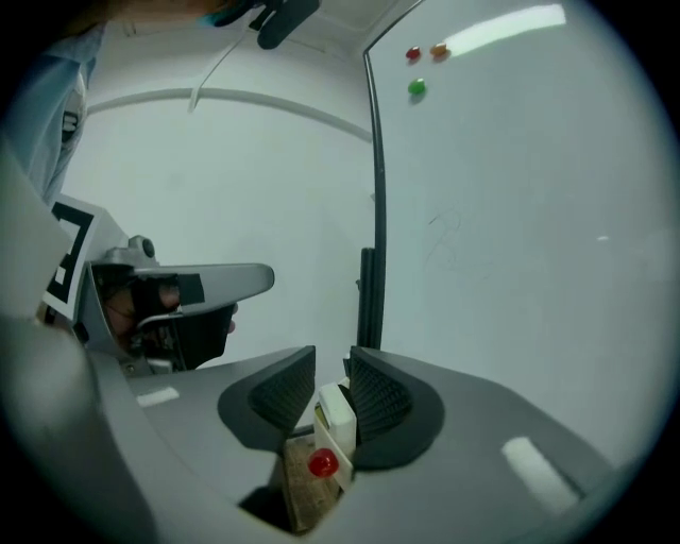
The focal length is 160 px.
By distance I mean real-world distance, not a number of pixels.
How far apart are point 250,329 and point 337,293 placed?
463 mm

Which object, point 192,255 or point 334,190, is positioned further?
point 334,190

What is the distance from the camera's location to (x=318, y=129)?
80.1cm

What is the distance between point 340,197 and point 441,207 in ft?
2.687

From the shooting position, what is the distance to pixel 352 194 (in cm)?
90.4

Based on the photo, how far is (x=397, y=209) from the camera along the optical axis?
18.7cm

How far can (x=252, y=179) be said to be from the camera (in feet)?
2.137

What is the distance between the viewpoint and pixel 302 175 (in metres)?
0.766

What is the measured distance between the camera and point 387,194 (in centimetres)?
20.1

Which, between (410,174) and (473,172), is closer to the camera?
(473,172)

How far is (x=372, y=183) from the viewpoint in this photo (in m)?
0.977

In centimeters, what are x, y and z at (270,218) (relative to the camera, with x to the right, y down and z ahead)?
(-32.8, -24.7, 69.8)

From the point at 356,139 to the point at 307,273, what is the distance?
976 mm

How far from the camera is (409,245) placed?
17.5 centimetres

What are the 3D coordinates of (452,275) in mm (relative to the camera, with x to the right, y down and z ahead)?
(104, 4, 132)

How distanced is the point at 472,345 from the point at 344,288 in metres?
0.766

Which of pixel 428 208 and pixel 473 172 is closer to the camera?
pixel 473 172
